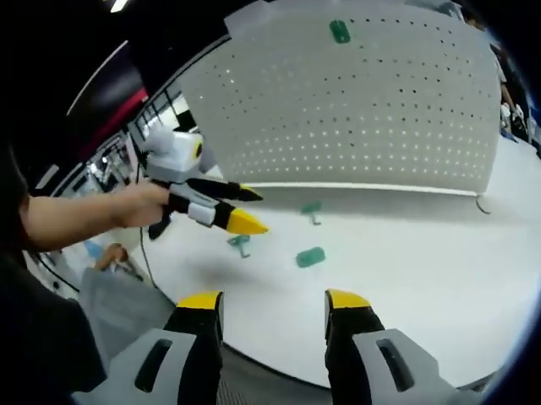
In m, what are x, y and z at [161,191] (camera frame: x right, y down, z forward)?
(-0.142, -0.021, 0.195)

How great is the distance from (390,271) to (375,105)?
10.32 inches

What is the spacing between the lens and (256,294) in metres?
0.248

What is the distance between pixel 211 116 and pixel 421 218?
19.79 inches

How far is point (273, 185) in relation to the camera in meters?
0.463

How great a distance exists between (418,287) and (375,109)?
284mm

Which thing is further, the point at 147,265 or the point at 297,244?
the point at 147,265

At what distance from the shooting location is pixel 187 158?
0.198 meters

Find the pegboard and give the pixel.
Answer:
[363, 110]

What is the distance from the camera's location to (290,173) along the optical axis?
413mm

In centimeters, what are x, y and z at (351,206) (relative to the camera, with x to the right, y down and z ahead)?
(14.9, -0.4, 32.4)

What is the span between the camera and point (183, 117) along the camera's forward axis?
2434 millimetres

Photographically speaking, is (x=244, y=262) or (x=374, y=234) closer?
(x=374, y=234)

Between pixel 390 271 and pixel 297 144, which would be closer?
pixel 390 271

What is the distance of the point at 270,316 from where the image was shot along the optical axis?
0.700ft

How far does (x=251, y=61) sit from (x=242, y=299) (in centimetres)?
41.8

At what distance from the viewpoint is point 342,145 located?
1.016 ft

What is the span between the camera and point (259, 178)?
467mm
